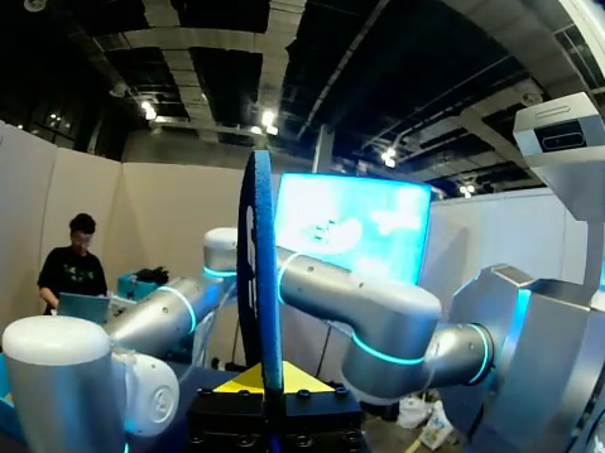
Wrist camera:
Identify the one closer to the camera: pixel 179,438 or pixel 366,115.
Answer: pixel 179,438
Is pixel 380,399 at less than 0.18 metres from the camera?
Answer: nope
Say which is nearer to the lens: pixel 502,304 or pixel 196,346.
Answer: pixel 502,304
